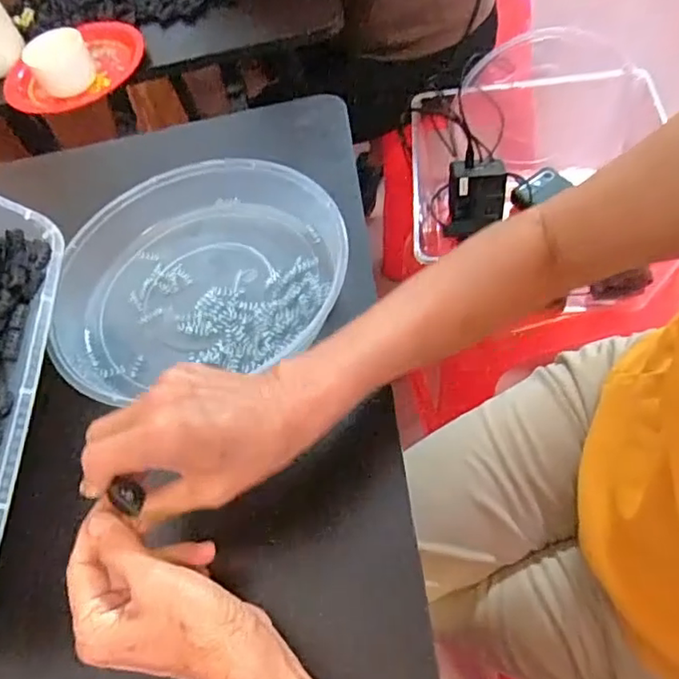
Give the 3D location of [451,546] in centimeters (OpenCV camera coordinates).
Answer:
(9.1, 16.8, 48.5)

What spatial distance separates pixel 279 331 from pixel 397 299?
11.2 centimetres

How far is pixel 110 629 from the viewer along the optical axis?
0.290m

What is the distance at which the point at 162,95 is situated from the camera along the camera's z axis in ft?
3.045

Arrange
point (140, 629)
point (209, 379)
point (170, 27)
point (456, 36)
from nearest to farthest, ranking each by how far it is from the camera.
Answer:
1. point (140, 629)
2. point (209, 379)
3. point (170, 27)
4. point (456, 36)

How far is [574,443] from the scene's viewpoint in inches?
20.29

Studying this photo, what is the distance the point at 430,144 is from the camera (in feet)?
2.916

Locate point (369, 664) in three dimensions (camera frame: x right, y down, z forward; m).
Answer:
(0.017, 0.181, 0.332)

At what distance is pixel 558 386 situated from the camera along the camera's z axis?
0.542 meters

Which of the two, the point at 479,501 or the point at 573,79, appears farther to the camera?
the point at 573,79

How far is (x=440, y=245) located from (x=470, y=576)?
19.17 inches

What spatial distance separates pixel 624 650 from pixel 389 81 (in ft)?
2.718

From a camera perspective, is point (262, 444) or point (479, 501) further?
point (479, 501)

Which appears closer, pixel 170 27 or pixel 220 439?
pixel 220 439

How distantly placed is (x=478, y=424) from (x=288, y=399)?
26.7 centimetres

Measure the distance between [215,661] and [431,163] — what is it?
781 millimetres

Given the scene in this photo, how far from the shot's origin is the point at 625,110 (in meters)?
0.845

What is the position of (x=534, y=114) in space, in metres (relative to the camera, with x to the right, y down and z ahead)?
(0.276, -0.319, 0.844)

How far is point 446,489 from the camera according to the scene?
0.497 m

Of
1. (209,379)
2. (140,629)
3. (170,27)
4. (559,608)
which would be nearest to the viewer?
(140,629)

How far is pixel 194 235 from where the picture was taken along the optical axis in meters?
0.529

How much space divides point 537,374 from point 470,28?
0.639m

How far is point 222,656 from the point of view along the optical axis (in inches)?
11.14
